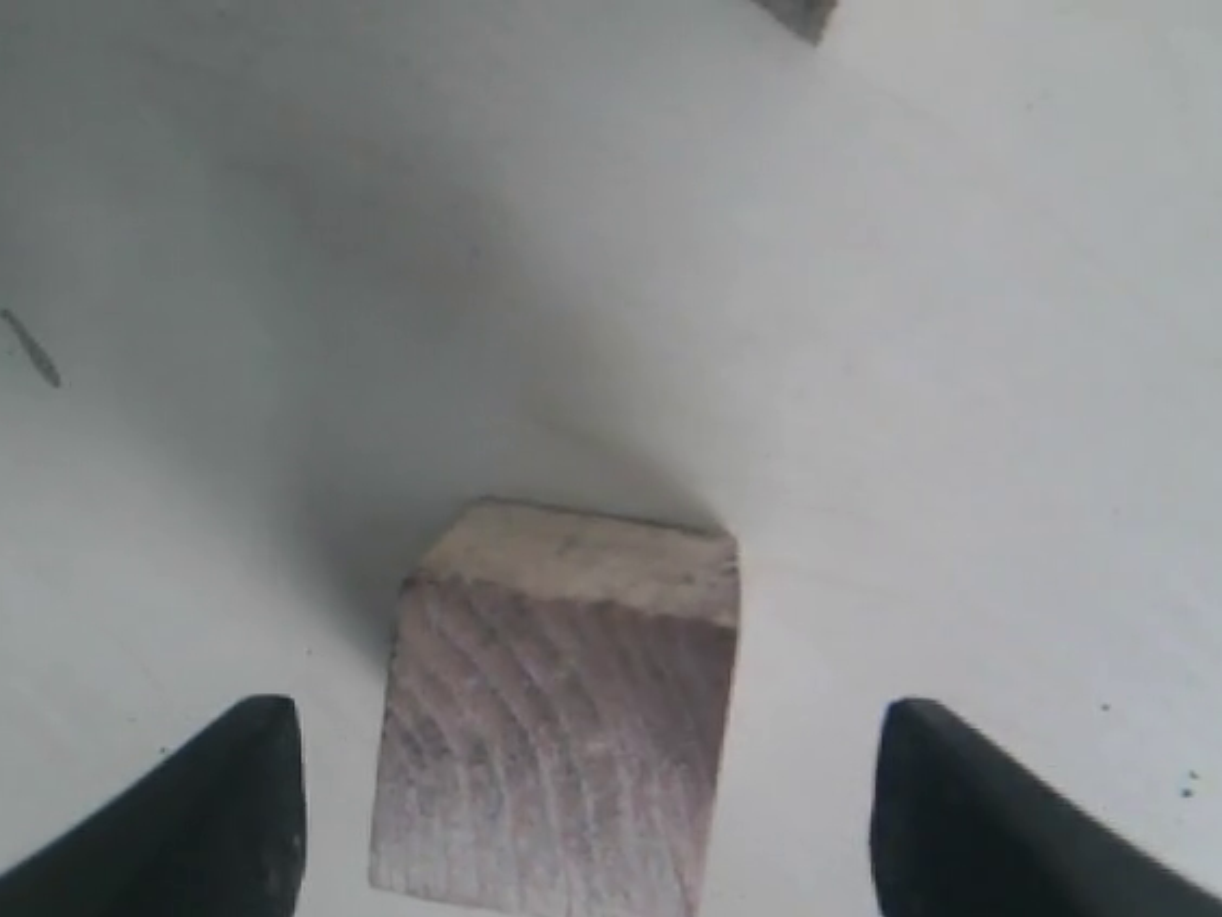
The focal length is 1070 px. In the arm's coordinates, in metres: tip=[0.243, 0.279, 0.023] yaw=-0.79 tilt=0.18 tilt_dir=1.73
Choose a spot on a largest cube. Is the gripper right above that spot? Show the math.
Largest cube: pixel (562, 660)
Spot straight below the gripper: (582, 759)
Gap right in the picture: about -0.003 m
Gap up in the picture: about 0.011 m
Picture right, in the arm's axes = (cos(yaw), sin(yaw)) = (cos(-0.79), sin(-0.79)) = (0.704, -0.710)
Picture up, in the arm's axes = (-sin(yaw), cos(yaw)) = (0.710, 0.704)
Move = gap right * picture right + gap up * picture up = -0.003 * (0.704, -0.710) + 0.011 * (0.710, 0.704) = (0.006, 0.010) m
New position = tip + move = (0.243, 0.279) + (0.006, 0.010) = (0.249, 0.289) m
Distance to move = sqrt(0.006^2 + 0.010^2) = 0.012 m
Lined up (within 0.02 m)? 0.012 < 0.02, so yes
